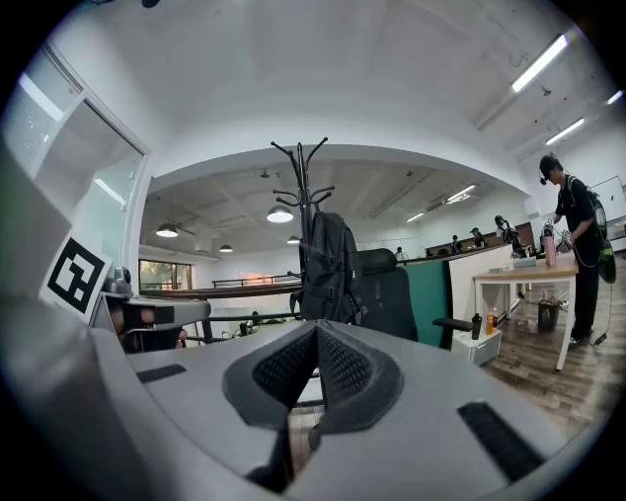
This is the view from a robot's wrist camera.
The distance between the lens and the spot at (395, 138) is 1.2 meters.
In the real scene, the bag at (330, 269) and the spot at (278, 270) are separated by 5.4 meters, point to point.
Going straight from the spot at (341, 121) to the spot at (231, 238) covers 5.3 meters.
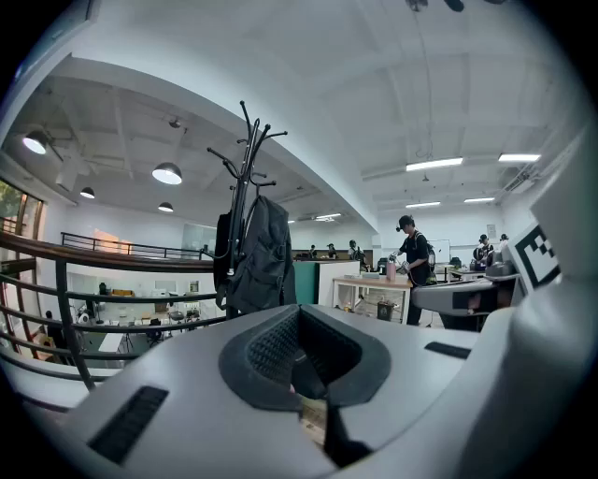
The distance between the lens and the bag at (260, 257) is 0.4 meters.
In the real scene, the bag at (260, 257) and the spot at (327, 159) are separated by 2.2 meters, point to point.
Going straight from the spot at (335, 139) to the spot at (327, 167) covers 1.0 meters.
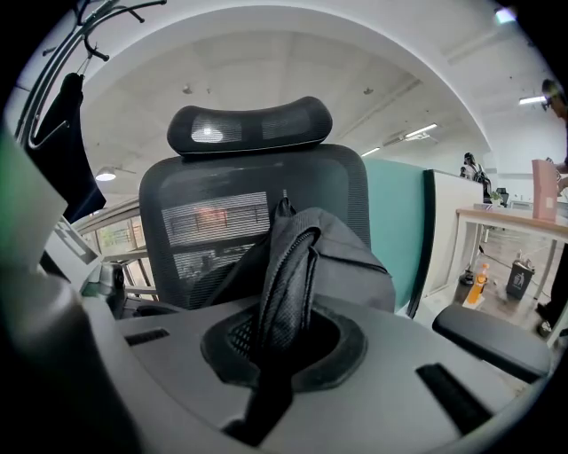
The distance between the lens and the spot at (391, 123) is 2.9 meters.
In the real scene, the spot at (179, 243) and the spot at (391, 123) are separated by 5.3 meters, point to point.
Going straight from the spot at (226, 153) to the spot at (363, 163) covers 0.3 meters.
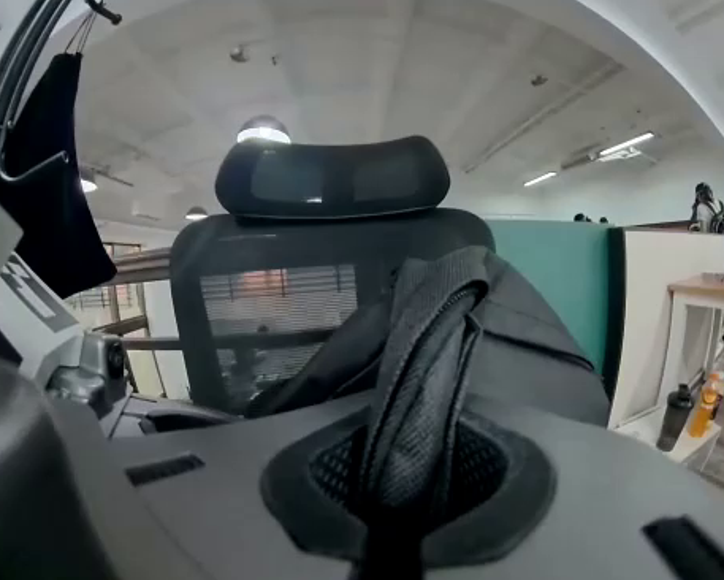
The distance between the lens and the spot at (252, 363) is 0.3 meters.
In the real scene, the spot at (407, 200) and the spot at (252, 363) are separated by 0.3 meters, point to point.
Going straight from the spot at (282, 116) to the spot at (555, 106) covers 4.1 meters.
